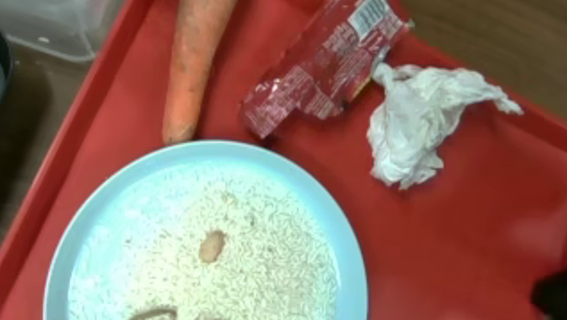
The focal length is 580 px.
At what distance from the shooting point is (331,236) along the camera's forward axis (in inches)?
14.26

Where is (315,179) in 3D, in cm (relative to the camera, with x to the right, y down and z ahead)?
(1.9, 1.2, 35.1)

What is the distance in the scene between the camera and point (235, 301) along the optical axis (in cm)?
34.4

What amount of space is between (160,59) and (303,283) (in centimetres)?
16.2

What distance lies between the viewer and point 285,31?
0.38 meters

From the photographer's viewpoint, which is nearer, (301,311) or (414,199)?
(301,311)

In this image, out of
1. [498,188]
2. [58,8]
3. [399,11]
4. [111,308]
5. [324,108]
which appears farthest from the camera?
[498,188]

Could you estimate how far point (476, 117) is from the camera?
413 millimetres

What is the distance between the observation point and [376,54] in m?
0.37

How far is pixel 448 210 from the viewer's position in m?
0.40

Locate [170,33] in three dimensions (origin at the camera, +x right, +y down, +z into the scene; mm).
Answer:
(-70, -78, 353)

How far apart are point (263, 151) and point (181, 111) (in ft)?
0.17

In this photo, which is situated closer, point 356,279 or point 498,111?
point 356,279

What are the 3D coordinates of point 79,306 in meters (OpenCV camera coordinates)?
(-0.113, 0.081, 0.319)

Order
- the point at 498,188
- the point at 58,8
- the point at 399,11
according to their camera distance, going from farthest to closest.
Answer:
the point at 498,188
the point at 399,11
the point at 58,8

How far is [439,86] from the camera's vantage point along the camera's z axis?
1.221 ft

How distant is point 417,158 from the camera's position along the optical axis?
0.36 meters

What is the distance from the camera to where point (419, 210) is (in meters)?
0.39

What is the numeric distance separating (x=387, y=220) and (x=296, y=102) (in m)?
0.10

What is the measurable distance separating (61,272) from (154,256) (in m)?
0.05

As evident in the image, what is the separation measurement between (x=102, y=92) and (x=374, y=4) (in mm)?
178

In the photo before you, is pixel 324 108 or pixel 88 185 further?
pixel 324 108

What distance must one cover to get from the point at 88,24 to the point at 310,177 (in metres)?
0.15
